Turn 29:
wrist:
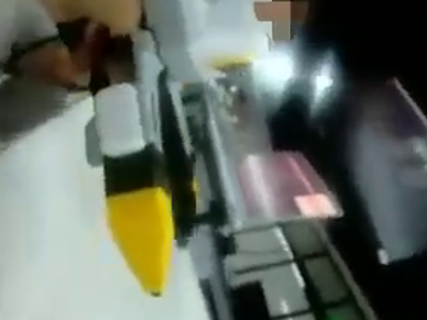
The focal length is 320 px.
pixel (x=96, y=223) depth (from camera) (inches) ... 10.2
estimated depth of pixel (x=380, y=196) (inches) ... 27.7
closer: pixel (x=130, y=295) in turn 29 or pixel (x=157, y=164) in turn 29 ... pixel (x=157, y=164) in turn 29
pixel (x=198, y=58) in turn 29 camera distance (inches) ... 7.2
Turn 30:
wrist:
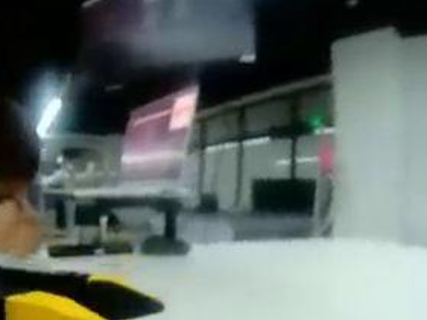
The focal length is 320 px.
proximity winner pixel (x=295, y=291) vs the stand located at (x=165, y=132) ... pixel (x=295, y=291)
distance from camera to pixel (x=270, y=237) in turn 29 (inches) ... 186.8
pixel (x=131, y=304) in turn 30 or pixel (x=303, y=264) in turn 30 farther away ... pixel (x=303, y=264) in turn 30
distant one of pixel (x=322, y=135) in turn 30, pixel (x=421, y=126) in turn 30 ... pixel (x=322, y=135) in turn 30
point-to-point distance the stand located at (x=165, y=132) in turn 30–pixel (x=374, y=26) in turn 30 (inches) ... 116.1
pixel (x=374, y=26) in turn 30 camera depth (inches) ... 109.6
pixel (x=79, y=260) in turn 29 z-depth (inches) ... 8.3
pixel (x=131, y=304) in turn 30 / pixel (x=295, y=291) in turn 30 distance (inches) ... 11.2
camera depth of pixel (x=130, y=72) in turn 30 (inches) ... 33.2
